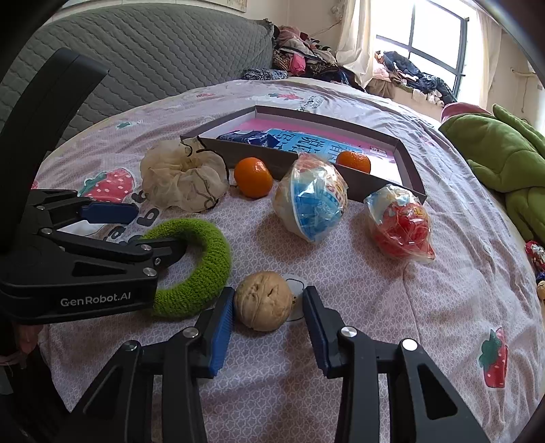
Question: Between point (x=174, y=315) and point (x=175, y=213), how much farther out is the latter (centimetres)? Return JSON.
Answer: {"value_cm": 6.2}

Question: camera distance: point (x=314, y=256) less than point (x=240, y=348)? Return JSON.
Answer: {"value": false}

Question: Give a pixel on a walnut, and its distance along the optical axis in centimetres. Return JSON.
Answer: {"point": [264, 301], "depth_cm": 9.9}

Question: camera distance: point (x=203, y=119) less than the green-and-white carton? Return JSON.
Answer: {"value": null}

